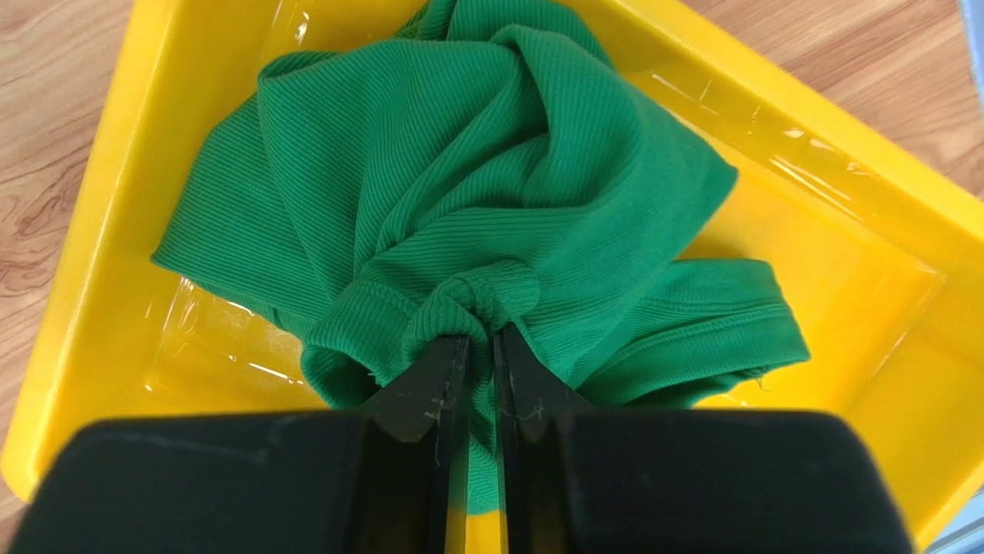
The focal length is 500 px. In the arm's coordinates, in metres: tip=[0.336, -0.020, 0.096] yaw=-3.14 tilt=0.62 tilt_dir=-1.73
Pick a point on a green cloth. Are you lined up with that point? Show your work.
Green cloth: pixel (449, 187)
Going straight down, the gripper lands at: (466, 264)
Gap right in the image ~ -0.009 m
Gap up in the image ~ 0.042 m
Image right, in the arm's axes = (cos(yaw), sin(yaw)) = (cos(-3.14), sin(-3.14)) = (-1.000, -0.002)
Image up, in the arm's axes = (-sin(yaw), cos(yaw)) = (0.002, -1.000)
Move = gap right * image right + gap up * image up = -0.009 * (-1.000, -0.002) + 0.042 * (0.002, -1.000) = (0.009, -0.042) m
Target = tip + move = (0.336, -0.020) + (0.009, -0.042) = (0.345, -0.062) m
Distance to move = sqrt(0.009**2 + (-0.042)**2) = 0.043 m
Lined up (within 0.02 m)? 0.043 >= 0.02, so no
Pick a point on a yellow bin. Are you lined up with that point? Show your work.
Yellow bin: pixel (862, 225)
Going straight down, the gripper lands at: (466, 264)
Gap right in the image ~ 0.194 m
Gap up in the image ~ 0.013 m
Image right, in the arm's axes = (cos(yaw), sin(yaw)) = (cos(-3.14), sin(-3.14)) = (-1.000, -0.002)
Image up, in the arm's axes = (-sin(yaw), cos(yaw)) = (0.002, -1.000)
Move = gap right * image right + gap up * image up = 0.194 * (-1.000, -0.002) + 0.013 * (0.002, -1.000) = (-0.194, -0.013) m
Target = tip + move = (0.336, -0.020) + (-0.194, -0.013) = (0.142, -0.033) m
Distance to move = sqrt((-0.194)**2 + (-0.013)**2) = 0.194 m
Lined up (within 0.02 m)? 0.194 >= 0.02, so no
